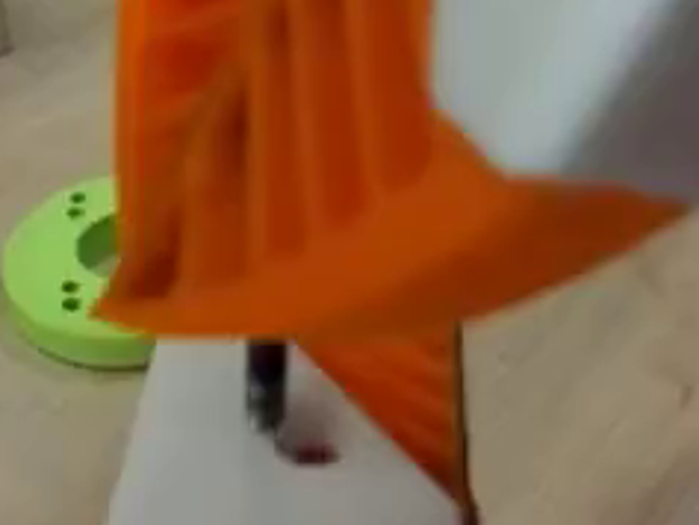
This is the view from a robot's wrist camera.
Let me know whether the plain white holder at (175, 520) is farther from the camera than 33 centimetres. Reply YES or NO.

NO

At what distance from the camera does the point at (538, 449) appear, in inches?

That's 14.0 inches.

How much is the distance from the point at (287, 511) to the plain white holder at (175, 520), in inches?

Straight line: 0.6 inches.

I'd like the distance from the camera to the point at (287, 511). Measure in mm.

Maybe 151 millimetres.

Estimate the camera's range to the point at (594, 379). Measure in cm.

37.9 centimetres, roughly.

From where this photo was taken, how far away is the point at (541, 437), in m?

About 0.359 metres.

